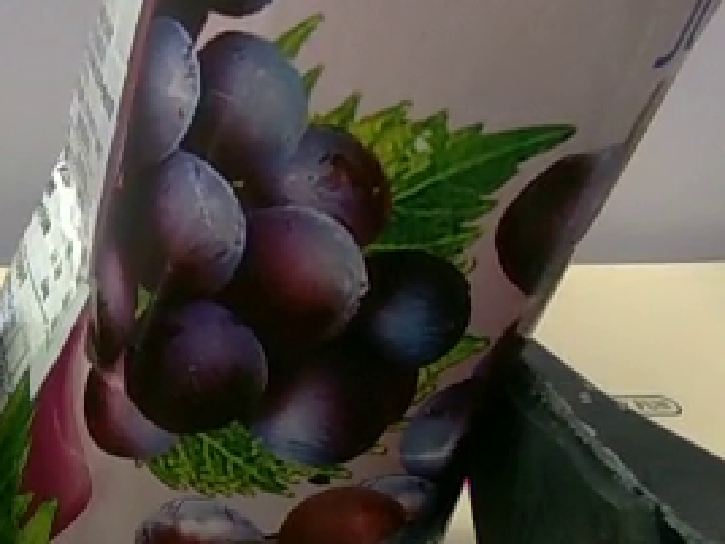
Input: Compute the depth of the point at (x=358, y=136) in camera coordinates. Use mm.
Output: 92 millimetres
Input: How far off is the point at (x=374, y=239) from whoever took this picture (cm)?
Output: 9.7 centimetres
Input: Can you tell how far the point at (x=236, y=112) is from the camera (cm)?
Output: 9.3 centimetres
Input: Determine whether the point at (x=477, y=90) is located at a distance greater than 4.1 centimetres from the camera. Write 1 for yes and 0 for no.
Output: 1
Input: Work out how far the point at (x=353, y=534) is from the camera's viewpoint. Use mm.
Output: 112 millimetres
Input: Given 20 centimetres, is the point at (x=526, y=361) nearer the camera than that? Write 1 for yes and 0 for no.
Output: 1
